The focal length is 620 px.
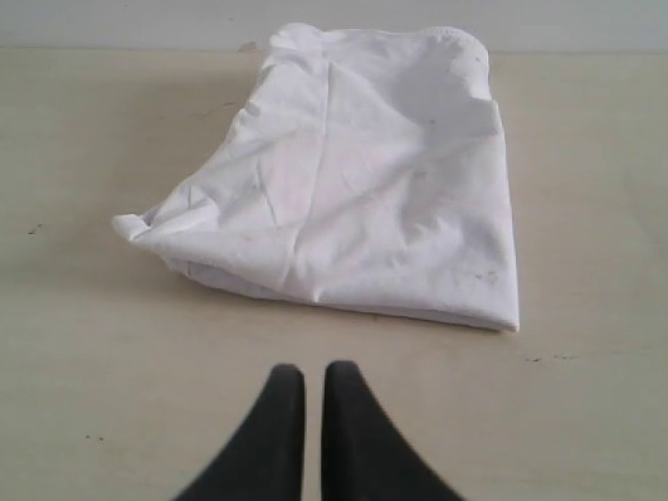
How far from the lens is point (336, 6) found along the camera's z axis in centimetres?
62.1

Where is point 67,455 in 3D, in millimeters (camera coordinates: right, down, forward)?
(-130, 100, 303)

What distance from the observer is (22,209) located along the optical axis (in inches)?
18.26

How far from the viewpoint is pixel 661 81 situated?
574 mm

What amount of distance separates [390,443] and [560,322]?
0.294m

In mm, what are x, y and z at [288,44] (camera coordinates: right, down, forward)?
(-37, -168, 503)

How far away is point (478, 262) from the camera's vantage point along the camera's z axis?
1.175ft

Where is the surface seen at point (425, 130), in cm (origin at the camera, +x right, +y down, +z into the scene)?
(6.8, -8.9, 46.0)

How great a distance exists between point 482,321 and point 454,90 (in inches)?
8.08

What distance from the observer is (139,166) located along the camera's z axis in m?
0.503

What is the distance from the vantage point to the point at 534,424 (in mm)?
306

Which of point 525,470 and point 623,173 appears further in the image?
point 623,173

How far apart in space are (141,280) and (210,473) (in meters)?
0.338

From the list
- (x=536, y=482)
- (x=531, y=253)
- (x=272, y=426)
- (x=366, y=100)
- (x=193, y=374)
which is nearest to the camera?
(x=272, y=426)

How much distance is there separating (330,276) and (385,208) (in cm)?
6.3

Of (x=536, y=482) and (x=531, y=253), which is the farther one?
(x=531, y=253)

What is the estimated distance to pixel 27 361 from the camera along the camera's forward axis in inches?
13.73

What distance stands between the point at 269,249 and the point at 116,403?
0.115m

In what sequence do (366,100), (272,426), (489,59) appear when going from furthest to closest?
(489,59) > (366,100) > (272,426)

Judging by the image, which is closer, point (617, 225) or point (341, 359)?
point (341, 359)

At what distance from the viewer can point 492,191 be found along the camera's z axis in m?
0.385

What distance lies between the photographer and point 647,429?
30.2cm

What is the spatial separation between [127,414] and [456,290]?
18.7 cm
